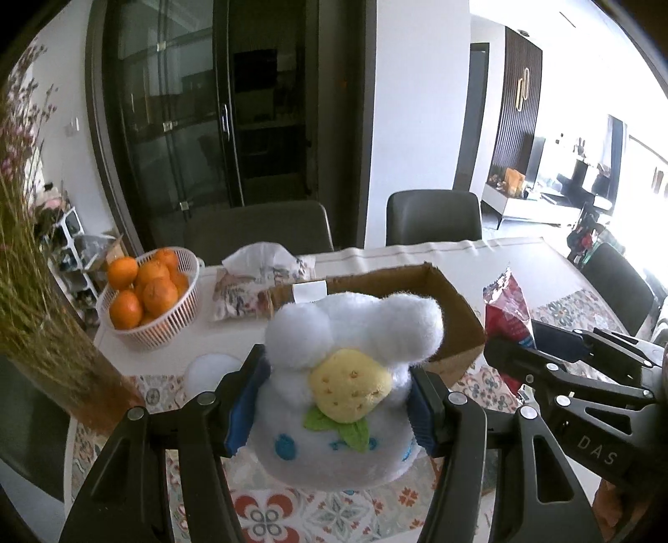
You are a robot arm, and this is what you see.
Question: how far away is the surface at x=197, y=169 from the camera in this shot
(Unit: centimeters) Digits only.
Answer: 121.6

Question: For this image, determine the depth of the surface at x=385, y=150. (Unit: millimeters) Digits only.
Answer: 1259

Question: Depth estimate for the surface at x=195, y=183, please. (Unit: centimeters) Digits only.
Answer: 126.4

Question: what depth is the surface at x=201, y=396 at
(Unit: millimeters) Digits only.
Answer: 74

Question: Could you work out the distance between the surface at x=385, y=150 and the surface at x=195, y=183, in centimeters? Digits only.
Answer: 109.8

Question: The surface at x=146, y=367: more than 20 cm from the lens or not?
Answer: yep

